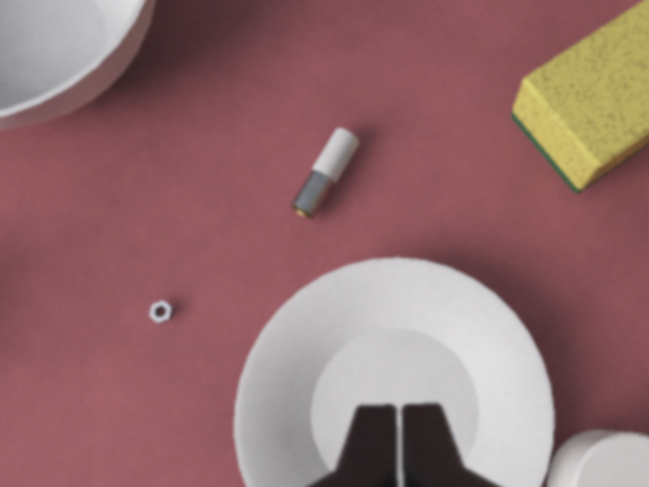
- How far do you reckon the battery @ x=325, y=173 is from the nut @ x=156, y=313 in cm? Tell me briefly.
- The segment joining the battery @ x=325, y=173 and the nut @ x=156, y=313 has a length of 11.3 cm.
- Next, the distance between the sponge @ x=616, y=91 and the plate @ x=398, y=361. Measure in cm. Tell me briefly.
- distance from the sponge @ x=616, y=91 to the plate @ x=398, y=361 is roughly 17.5 cm
- Is the nut @ x=156, y=313 less than 10 cm out from the lens? (Y/N)
- N
- Need depth of the plate @ x=398, y=361 from the camera. Measure in cm. Tell me briefly.
- The camera is separated from the plate @ x=398, y=361 by 27.0 cm.
- Along the viewing direction, how far away is the sponge @ x=616, y=91 in cm? Tell me briefly.
- Looking through the camera, the sponge @ x=616, y=91 is about 26.2 cm away.
